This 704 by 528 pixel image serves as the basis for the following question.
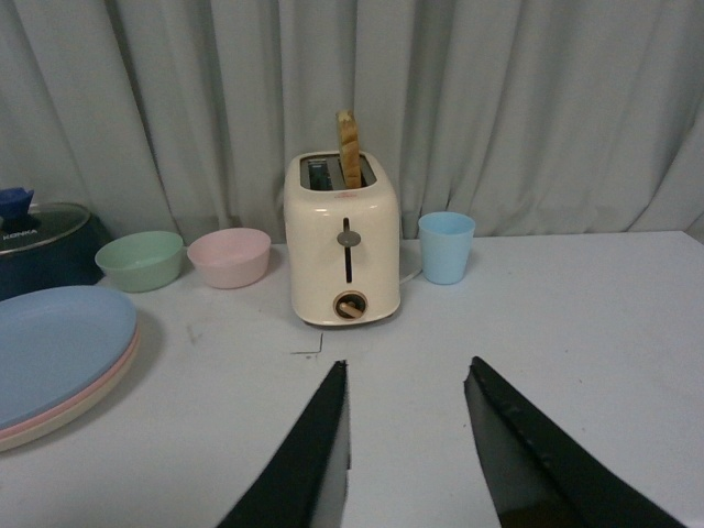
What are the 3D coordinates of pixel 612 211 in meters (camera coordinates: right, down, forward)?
(0.428, -0.095, 0.717)

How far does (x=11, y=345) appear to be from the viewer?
502 mm

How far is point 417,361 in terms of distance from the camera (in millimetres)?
484

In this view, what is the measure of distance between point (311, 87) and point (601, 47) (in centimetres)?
38.0

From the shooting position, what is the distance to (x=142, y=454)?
1.276 ft

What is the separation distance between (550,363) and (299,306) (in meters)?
0.290

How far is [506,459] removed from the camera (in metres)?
0.078

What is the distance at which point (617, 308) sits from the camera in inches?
22.07

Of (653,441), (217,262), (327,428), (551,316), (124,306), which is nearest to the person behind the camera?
(327,428)

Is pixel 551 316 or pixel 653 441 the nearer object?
pixel 653 441

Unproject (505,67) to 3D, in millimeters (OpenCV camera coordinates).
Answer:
(199, -263, 566)

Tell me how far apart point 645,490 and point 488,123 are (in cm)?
46.0

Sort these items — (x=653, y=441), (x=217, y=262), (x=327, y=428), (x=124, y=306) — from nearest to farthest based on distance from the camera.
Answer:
(x=327, y=428), (x=653, y=441), (x=124, y=306), (x=217, y=262)

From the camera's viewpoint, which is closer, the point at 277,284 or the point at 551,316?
the point at 551,316

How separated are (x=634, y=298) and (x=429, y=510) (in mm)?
422

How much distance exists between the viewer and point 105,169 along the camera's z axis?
639 millimetres

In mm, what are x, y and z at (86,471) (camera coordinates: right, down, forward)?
(-231, 176, 377)

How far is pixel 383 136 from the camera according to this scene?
0.609 metres

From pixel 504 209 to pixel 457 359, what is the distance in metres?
0.315

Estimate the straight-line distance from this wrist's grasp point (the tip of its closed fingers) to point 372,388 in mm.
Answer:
364

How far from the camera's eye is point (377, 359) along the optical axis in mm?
488

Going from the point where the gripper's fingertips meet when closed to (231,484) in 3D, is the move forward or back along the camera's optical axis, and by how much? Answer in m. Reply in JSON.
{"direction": "forward", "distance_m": 0.264}

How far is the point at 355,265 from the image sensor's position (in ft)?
1.585

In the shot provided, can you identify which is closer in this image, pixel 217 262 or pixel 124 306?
pixel 124 306

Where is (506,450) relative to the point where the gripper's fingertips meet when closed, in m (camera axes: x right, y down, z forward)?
(0.020, 0.010, -0.023)

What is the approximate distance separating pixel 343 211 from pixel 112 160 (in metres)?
0.392

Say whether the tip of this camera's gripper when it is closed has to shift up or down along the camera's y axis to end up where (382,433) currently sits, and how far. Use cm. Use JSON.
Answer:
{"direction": "down", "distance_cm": 12.9}
